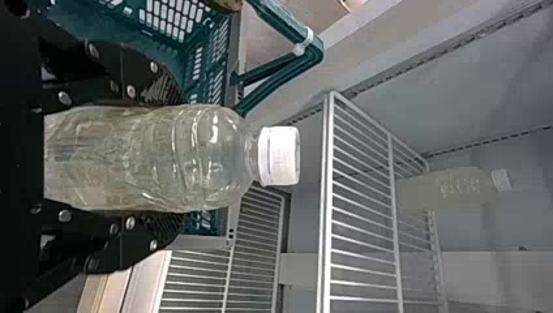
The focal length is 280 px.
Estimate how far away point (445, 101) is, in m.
0.426
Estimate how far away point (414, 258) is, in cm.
55.5
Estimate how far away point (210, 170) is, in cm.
13.3
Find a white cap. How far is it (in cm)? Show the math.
Position in the image: (279, 138)
Opposite edges: (279, 127), (279, 184)
Apparent span = 184 − 127 = 57 px
Real span ≈ 2.9 cm
Distance = focal length × real span ÷ apparent span = 280 × 2.9 ÷ 57 = 14.2 cm
